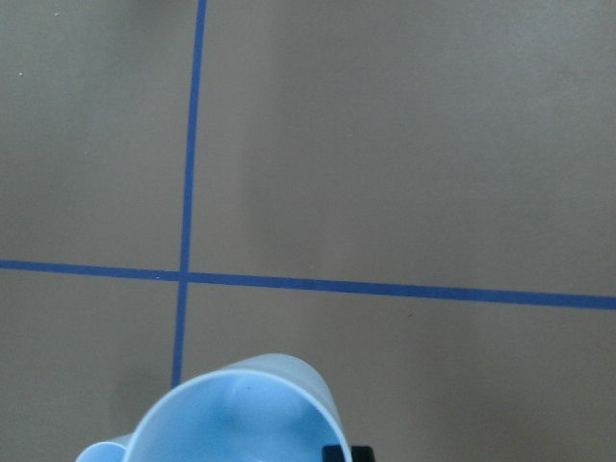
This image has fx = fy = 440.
Prompt: Estimate the distance from the camera to the point at (x=134, y=320).
Response: 445 millimeters

Prompt: Between the point at (x=29, y=135) and the point at (x=134, y=320), how far is it?
Response: 258 millimeters

Prompt: For this image, is the point at (x=237, y=168) less than 800 millimeters away from the camera?
Response: yes

